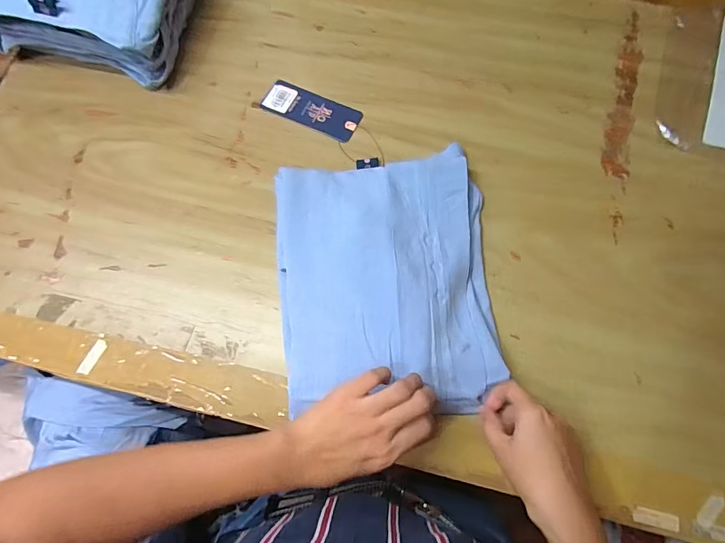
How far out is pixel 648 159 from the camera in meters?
0.455

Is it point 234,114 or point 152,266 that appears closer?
point 152,266

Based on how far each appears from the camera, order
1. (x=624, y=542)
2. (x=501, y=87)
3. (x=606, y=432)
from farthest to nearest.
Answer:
1. (x=624, y=542)
2. (x=501, y=87)
3. (x=606, y=432)

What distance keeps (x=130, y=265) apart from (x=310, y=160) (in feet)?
0.739

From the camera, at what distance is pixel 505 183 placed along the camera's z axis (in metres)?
0.458

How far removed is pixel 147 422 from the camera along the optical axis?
0.489m

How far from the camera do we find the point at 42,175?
0.480m

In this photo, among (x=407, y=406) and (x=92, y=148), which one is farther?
(x=92, y=148)

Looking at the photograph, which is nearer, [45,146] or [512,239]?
[512,239]

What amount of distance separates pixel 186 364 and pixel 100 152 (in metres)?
0.283

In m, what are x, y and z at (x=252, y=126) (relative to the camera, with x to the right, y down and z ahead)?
(-0.131, -0.173, 0.495)

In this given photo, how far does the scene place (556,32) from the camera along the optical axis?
51.0 centimetres

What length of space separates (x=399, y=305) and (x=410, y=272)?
0.034m

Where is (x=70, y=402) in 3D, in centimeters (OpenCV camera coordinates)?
(-32.6, 14.7, 47.1)

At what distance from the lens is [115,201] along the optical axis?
1.544 feet

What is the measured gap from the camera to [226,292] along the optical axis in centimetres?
43.3

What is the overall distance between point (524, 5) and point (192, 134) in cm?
44.5

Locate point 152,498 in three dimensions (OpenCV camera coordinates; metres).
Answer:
(-0.132, 0.144, 0.266)

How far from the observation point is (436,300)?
0.381m

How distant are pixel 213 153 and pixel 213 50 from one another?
0.502 ft

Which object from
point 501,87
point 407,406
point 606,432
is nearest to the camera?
point 407,406

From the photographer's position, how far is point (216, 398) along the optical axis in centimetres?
39.9

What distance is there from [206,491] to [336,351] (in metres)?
0.140
